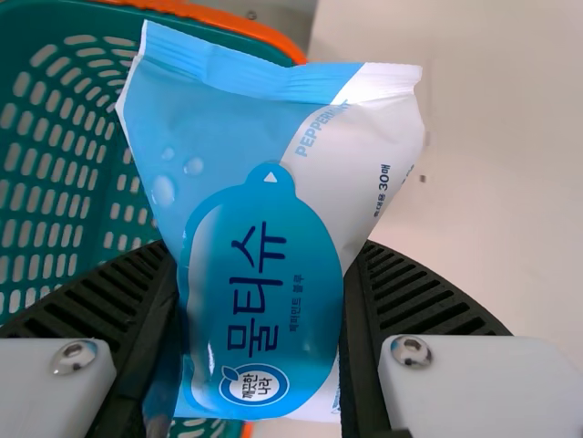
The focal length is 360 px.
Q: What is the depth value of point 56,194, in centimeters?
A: Approximately 36.7 centimeters.
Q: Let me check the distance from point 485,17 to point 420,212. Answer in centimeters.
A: Approximately 20.3 centimeters.
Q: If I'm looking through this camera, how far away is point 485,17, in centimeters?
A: Approximately 34.3 centimeters.
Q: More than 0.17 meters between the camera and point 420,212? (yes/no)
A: Yes.
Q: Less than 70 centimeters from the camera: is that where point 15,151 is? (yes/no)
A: Yes.
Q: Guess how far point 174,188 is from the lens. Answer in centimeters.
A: Approximately 9.4 centimeters.
